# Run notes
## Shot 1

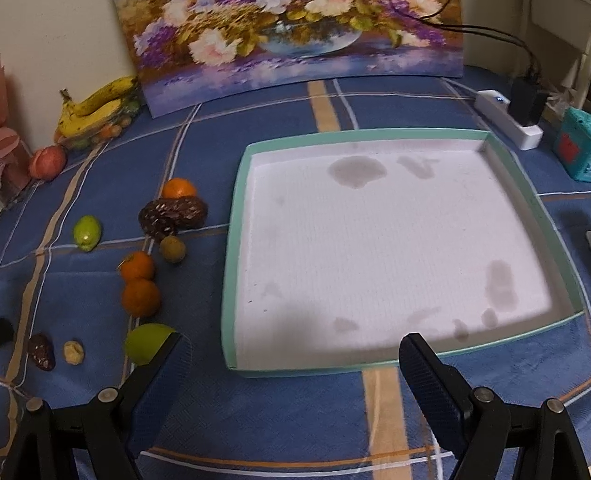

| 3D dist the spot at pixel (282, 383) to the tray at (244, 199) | 16.2 cm |
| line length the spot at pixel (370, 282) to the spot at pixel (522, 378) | 15.0 cm |
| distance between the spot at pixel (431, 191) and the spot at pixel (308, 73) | 29.7 cm |
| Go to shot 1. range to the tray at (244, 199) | 25.8 cm |
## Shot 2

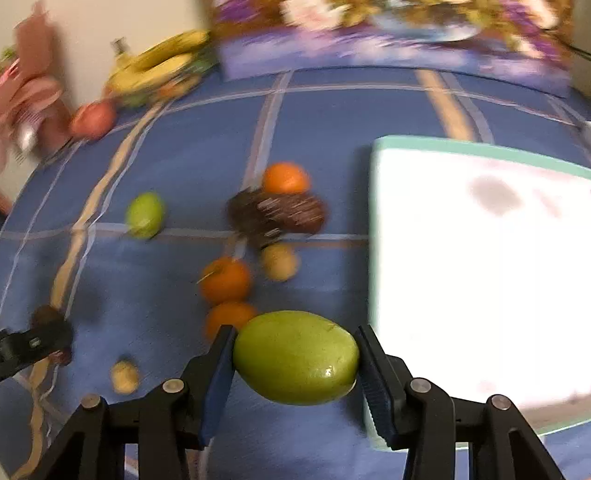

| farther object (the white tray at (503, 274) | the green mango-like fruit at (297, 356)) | The white tray |
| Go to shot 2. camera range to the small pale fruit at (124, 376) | 16.2 cm |
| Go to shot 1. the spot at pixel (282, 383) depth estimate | 17.7 cm |
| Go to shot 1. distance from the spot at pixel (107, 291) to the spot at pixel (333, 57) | 45.5 cm |
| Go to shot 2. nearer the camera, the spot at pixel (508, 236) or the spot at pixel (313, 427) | The spot at pixel (313, 427) |
